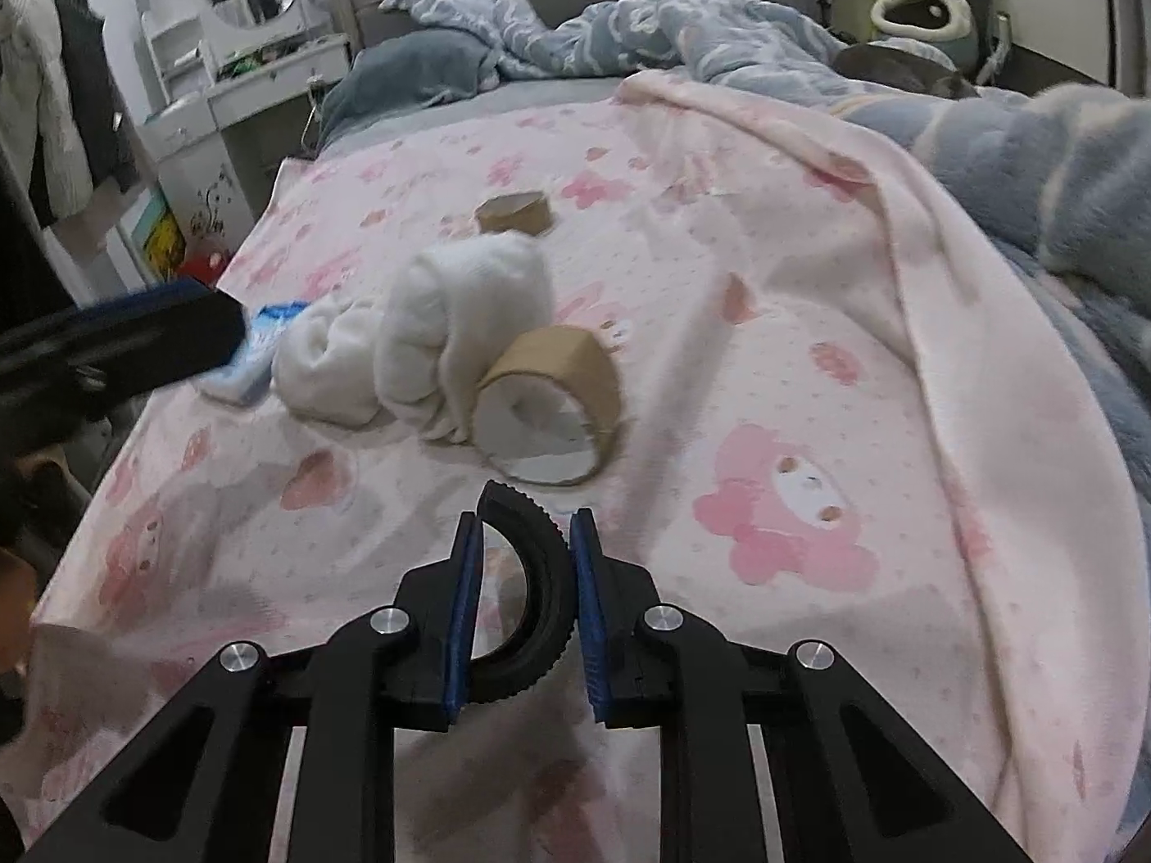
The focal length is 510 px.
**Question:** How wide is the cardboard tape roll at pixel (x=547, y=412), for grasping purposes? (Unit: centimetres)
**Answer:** About 4.0 centimetres, judging by the image.

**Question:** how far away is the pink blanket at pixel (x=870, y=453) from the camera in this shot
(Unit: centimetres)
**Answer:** It's roughly 14.0 centimetres from the lens.

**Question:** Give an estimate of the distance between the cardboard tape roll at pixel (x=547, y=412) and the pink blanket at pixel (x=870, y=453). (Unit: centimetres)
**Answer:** Close to 11.1 centimetres.

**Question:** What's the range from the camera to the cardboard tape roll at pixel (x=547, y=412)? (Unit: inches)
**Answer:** Close to 5.4 inches.

